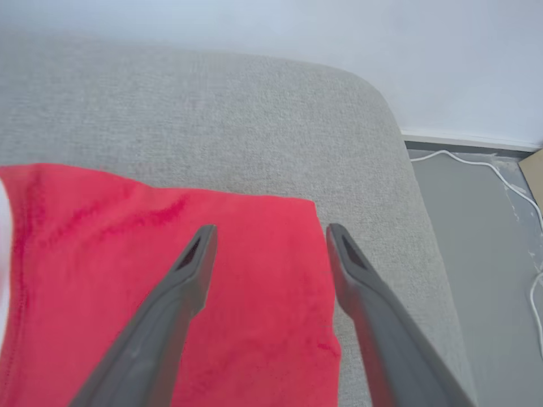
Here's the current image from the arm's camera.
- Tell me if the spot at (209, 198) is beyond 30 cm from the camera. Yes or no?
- No.
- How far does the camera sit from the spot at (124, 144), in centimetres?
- 21.8 cm.
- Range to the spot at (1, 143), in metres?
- 0.199 m.
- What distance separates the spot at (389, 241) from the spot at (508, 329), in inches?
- 22.8 in.
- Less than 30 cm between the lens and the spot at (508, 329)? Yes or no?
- No.
